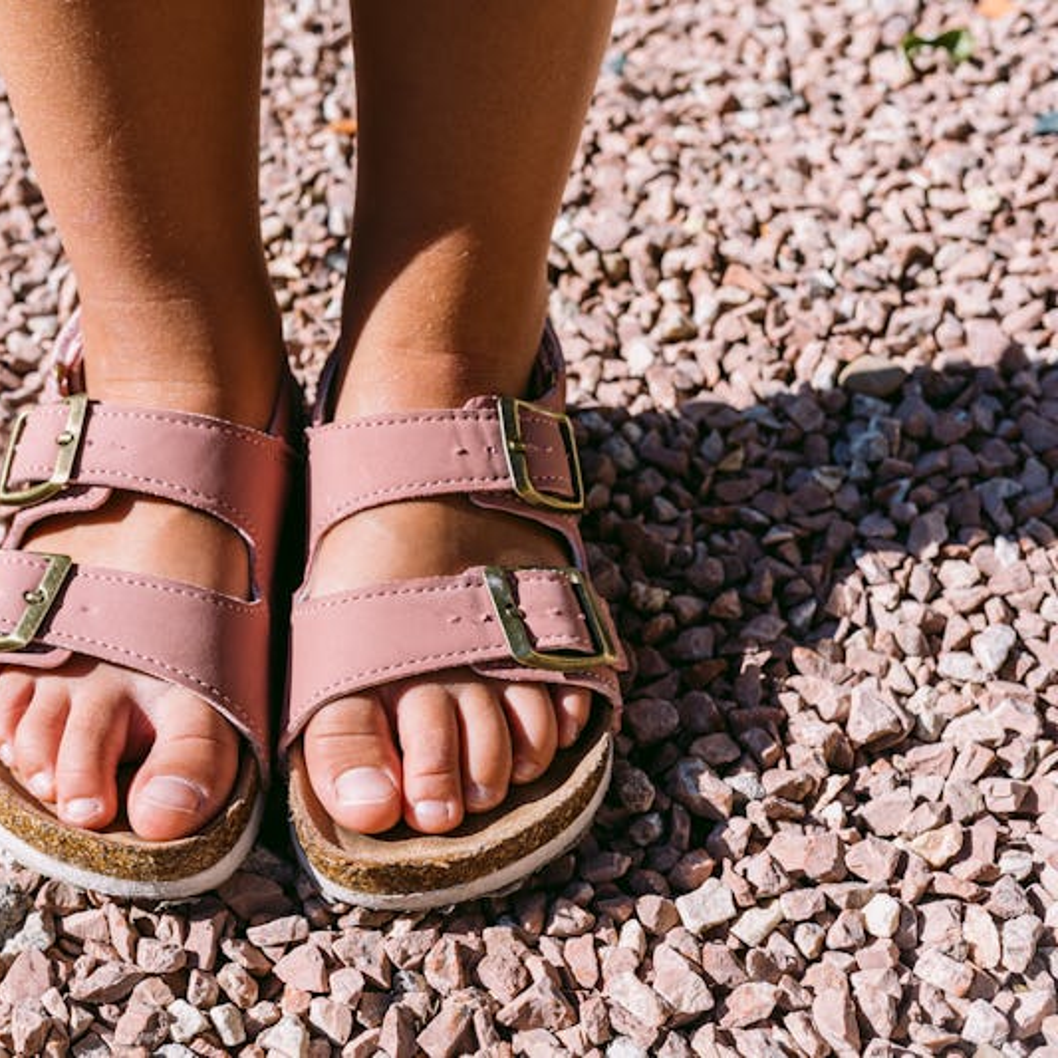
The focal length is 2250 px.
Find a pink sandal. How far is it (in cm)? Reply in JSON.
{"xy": [455, 634], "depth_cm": 52.4}
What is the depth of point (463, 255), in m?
0.542
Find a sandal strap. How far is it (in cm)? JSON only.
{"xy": [114, 630], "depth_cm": 52.6}
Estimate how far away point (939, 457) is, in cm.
62.2
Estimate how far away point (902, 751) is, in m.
0.556
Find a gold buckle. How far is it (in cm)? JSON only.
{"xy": [521, 626], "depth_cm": 52.6}
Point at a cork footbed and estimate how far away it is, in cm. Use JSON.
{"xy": [461, 848], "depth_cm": 50.6}
